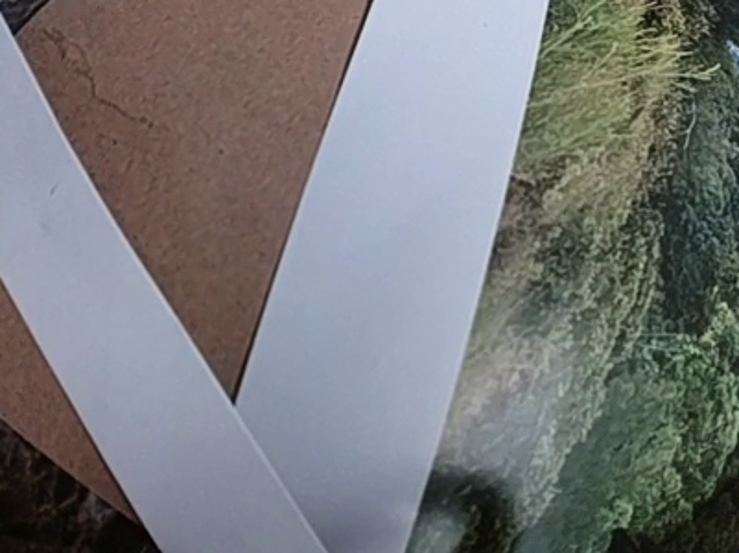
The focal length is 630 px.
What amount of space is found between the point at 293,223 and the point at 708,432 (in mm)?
107

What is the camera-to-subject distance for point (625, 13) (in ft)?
0.442

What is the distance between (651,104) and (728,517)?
104 millimetres

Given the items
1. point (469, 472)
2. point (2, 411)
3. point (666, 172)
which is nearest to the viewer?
point (2, 411)

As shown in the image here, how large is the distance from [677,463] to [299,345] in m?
0.091

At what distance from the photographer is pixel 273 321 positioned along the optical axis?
105 millimetres

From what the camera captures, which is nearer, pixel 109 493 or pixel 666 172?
pixel 109 493

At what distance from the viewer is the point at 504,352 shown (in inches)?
4.61

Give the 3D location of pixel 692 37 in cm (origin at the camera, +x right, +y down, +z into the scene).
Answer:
(8.4, -6.1, 14.2)

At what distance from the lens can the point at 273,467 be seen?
0.102 metres

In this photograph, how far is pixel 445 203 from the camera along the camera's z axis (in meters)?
0.116

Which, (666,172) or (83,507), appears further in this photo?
(666,172)

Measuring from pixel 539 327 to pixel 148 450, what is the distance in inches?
2.95

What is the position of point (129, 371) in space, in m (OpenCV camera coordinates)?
(-0.039, 0.016, 0.097)

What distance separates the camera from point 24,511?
0.304 ft

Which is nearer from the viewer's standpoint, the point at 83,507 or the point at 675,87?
the point at 83,507

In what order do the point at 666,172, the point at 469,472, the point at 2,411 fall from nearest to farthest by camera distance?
the point at 2,411 < the point at 469,472 < the point at 666,172

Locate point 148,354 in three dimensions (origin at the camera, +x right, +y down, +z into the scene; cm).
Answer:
(-3.6, 1.3, 9.8)

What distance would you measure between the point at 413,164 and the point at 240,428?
0.183 ft

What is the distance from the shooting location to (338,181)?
11.0 centimetres

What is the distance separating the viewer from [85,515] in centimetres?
9.6

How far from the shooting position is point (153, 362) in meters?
0.098

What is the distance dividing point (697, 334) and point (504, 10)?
8.5 centimetres
